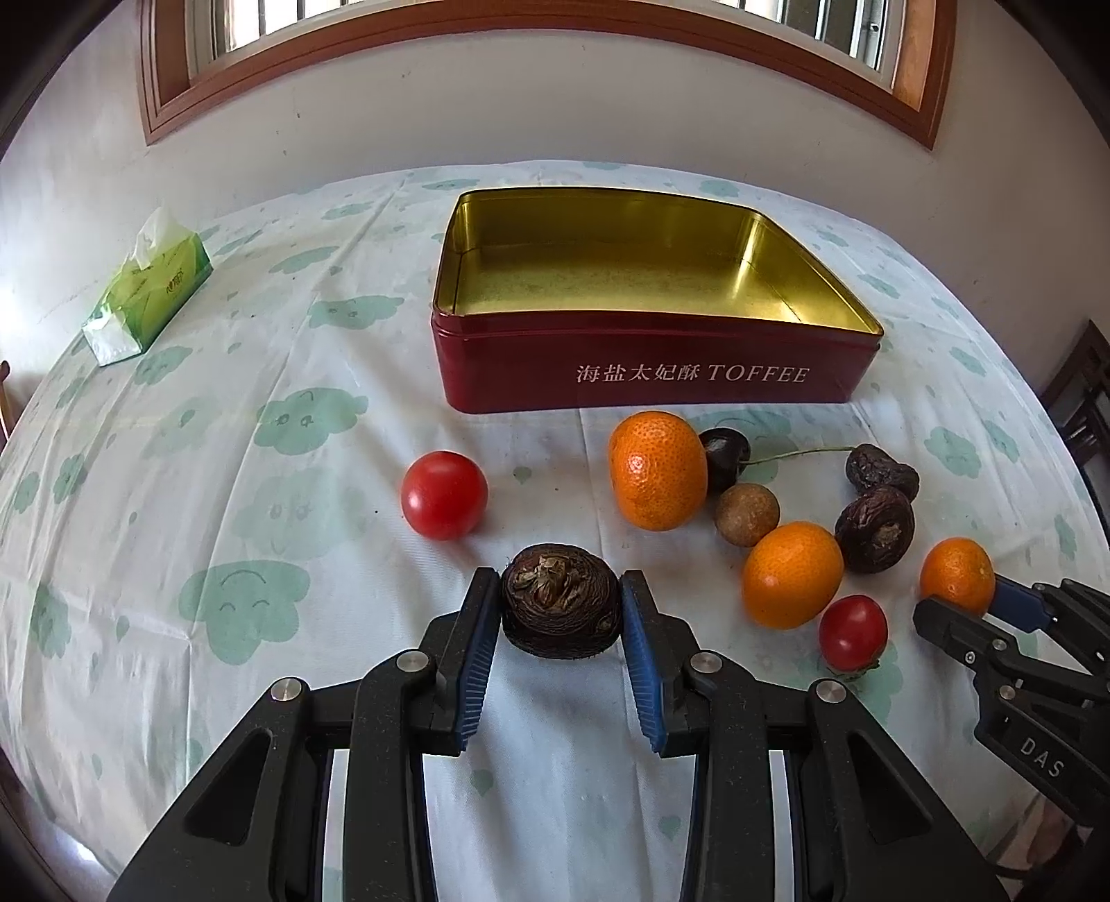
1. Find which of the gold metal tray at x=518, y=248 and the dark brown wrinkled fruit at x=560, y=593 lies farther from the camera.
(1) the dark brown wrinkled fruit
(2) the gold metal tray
(2) the gold metal tray
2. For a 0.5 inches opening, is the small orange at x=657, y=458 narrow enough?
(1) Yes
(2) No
(2) No
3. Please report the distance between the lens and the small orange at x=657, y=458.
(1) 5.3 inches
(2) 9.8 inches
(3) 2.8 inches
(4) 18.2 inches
(1) 5.3 inches
